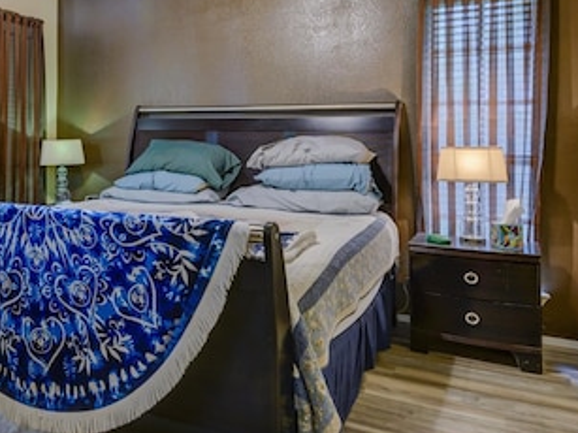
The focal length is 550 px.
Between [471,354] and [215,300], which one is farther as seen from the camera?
[471,354]

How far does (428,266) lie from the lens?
329 cm

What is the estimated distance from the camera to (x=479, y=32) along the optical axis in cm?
354

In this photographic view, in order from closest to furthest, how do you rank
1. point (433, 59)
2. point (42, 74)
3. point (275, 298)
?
1. point (275, 298)
2. point (433, 59)
3. point (42, 74)

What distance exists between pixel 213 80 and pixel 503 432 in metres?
2.93

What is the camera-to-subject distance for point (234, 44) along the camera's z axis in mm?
4143

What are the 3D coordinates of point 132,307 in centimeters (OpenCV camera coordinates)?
(-48, 28, 167)

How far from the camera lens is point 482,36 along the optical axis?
11.6 feet

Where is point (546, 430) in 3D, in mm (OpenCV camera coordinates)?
(997, 834, 2585)

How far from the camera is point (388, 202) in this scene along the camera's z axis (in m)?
3.71

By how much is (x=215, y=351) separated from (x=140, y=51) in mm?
3399

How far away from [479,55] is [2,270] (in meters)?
3.02

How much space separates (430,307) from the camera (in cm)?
332

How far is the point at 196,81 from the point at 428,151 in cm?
182

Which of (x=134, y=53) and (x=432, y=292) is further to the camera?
(x=134, y=53)

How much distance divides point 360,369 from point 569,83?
210 centimetres

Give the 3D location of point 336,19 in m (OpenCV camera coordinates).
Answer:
(0.32, -1.41, 3.89)

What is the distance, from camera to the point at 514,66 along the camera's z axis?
3.51 m

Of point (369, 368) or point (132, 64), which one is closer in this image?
point (369, 368)

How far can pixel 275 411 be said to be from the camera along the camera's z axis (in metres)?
1.64

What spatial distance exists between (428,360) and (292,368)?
5.77 feet

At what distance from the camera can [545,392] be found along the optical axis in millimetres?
2959

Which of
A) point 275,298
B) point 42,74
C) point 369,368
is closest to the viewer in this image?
point 275,298
